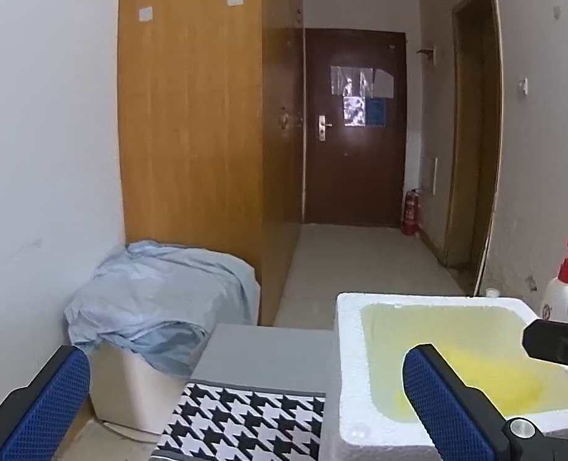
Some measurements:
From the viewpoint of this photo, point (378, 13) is 3.35 m away.
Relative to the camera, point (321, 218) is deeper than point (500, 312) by 3.69 m.
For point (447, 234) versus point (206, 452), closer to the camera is point (206, 452).
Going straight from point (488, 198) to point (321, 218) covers 2.02 m.
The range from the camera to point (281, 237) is 2.11 m.
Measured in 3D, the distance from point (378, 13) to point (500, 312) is 3.90 m.
